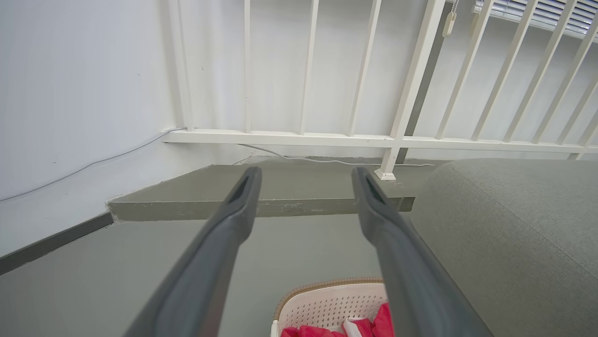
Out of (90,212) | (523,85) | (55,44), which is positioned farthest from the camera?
(523,85)

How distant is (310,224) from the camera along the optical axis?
80.1cm

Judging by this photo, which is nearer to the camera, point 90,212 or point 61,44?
point 61,44

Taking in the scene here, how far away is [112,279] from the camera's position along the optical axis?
0.560 metres

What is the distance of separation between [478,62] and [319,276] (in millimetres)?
1041

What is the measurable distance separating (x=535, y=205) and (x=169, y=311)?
632mm

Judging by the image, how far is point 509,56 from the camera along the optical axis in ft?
2.735

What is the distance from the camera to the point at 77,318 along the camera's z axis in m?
0.471

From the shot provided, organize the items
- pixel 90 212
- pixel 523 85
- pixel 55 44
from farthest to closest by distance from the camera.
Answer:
pixel 523 85, pixel 90 212, pixel 55 44

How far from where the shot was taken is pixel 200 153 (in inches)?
35.42

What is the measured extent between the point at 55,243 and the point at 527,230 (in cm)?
113.1

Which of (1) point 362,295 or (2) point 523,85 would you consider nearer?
(1) point 362,295

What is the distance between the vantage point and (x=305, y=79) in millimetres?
760

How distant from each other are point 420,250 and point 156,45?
0.803 m

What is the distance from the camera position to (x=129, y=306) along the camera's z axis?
508 mm

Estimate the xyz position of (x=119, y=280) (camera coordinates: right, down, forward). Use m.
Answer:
(-0.452, 0.300, 0.560)

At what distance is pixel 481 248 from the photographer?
0.465m

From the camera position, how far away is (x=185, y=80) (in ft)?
2.298

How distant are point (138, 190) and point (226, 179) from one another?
29.1 cm

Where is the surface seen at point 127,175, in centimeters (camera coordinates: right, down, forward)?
(-53.7, 4.3, 71.0)

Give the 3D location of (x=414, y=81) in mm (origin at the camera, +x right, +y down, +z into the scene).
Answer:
(418, -288, 817)

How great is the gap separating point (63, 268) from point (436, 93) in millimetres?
1469

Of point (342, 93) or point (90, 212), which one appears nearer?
point (90, 212)
